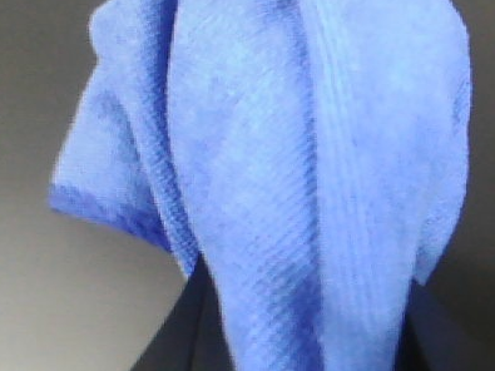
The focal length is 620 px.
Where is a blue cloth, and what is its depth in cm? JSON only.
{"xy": [270, 123], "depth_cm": 9.7}
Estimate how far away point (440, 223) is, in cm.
13.4
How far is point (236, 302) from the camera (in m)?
0.087
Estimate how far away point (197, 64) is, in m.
0.107
